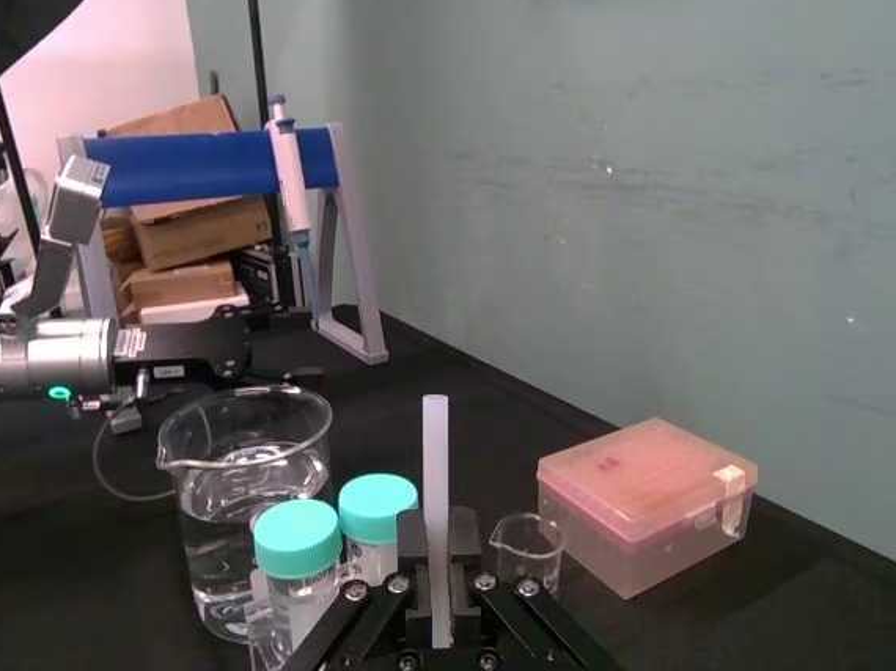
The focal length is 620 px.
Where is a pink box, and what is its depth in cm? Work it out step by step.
Position in the image: (646, 498)
Endpoints: (617, 431), (689, 566)
Span in the image = √((689 - 617)² + (566 - 431)²) = 153 px
Actual span ≈ 9.4 cm
Distance from the camera = focal length × actual span / span in the image = 620 × 9.4 / 153 = 38.1 cm
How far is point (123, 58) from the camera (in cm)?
235.4
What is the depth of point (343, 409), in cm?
62.1
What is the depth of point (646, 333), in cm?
85.5
